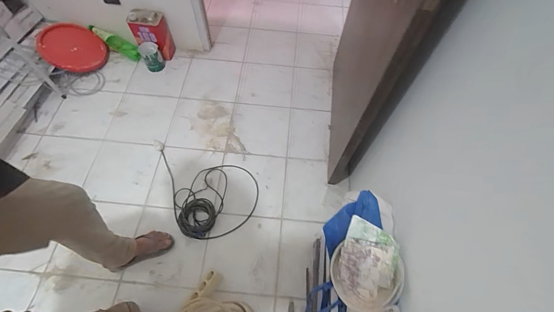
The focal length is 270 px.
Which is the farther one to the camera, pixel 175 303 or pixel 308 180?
pixel 308 180

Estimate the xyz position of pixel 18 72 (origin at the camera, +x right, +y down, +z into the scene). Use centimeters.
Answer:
(-130.2, -41.8, 138.0)

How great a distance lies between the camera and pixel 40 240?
0.636 meters

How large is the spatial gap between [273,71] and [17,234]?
4.470ft

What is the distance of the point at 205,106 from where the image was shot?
4.917ft

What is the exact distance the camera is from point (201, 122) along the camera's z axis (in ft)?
4.770

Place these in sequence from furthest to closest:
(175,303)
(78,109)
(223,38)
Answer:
(223,38) → (78,109) → (175,303)

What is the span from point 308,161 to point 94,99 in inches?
48.36

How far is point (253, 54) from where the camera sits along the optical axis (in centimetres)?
167.4

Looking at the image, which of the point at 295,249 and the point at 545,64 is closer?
the point at 545,64

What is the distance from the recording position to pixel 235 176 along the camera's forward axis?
130.3cm

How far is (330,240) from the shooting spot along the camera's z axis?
2.509ft

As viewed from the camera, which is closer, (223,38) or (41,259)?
(41,259)

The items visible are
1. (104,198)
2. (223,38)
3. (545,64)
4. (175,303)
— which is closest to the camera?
(545,64)

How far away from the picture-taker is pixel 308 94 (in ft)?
5.182

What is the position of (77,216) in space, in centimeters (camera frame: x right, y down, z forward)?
(-52.9, 16.2, 72.8)

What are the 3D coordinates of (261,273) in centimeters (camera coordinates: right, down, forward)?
(-6.3, 48.1, 112.4)

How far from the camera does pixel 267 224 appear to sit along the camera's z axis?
1202mm

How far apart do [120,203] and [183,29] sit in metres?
1.024

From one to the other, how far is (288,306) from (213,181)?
614 mm

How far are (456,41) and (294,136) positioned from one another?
32.41 inches

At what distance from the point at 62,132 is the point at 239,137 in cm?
89.9

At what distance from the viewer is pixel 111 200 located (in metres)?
1.228
